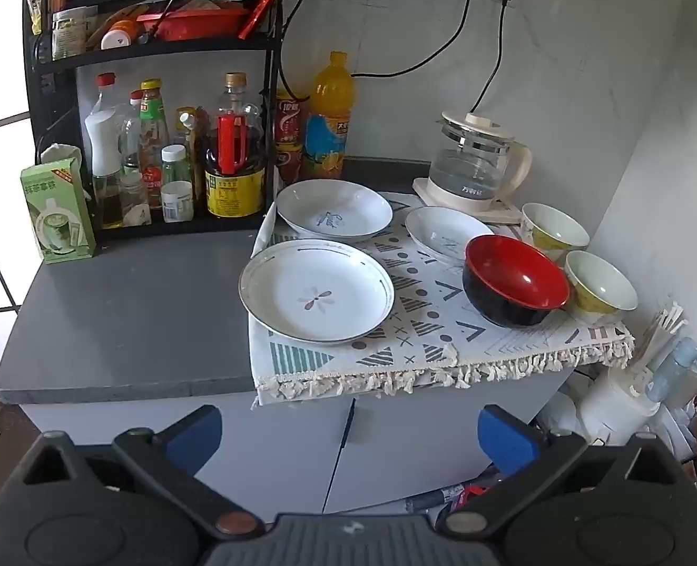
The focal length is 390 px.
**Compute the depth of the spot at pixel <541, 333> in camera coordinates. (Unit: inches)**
21.3 in

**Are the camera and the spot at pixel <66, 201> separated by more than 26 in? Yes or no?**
No

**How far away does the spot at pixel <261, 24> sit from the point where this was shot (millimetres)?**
464 mm

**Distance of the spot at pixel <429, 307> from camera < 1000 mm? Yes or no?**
Yes

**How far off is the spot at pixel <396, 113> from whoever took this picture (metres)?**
0.779 m

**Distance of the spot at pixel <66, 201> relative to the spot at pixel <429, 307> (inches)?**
21.9 in

